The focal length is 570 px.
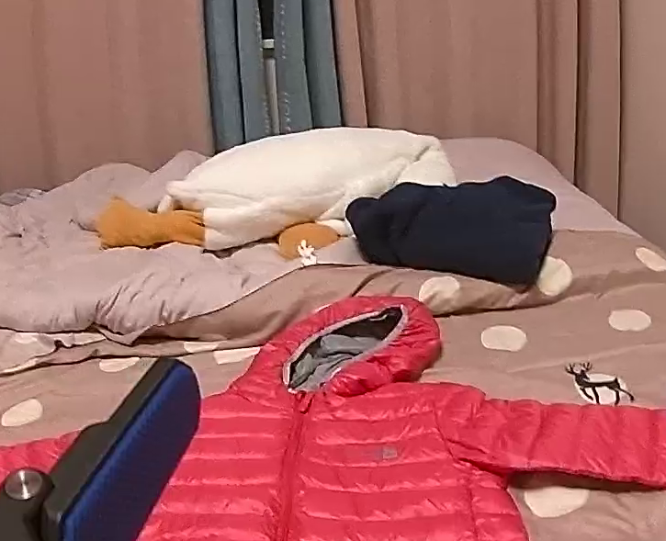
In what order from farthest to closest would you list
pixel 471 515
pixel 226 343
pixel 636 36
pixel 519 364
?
pixel 636 36
pixel 226 343
pixel 519 364
pixel 471 515

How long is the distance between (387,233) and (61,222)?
2.959ft

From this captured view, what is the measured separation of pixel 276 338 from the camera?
82.5 cm

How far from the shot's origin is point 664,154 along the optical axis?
1395 mm

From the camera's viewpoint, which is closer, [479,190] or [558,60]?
[479,190]

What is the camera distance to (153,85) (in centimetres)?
160.2

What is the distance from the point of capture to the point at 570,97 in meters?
1.584

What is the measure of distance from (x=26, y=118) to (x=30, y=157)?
0.127 metres

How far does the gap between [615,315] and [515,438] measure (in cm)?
37.2

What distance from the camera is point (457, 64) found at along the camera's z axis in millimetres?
1545

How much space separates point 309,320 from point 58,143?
1.280 meters

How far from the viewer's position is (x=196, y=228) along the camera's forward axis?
106.5 centimetres

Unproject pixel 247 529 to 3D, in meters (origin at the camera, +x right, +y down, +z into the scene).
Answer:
(-0.090, 0.246, 0.500)

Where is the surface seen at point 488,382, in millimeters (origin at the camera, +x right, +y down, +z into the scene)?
(201, 152, 725)

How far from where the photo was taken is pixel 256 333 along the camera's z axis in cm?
87.8

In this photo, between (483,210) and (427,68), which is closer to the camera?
(483,210)

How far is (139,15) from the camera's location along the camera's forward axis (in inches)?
59.70

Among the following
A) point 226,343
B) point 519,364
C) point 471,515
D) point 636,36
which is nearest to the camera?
point 471,515

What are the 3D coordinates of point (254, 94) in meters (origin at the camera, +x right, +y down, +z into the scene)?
(-0.239, -0.504, 1.592)

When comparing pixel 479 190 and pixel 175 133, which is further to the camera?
pixel 175 133

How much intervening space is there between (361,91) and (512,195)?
2.511 ft

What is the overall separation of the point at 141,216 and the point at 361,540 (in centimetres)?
83.5

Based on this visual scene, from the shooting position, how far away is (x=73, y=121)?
1639 millimetres
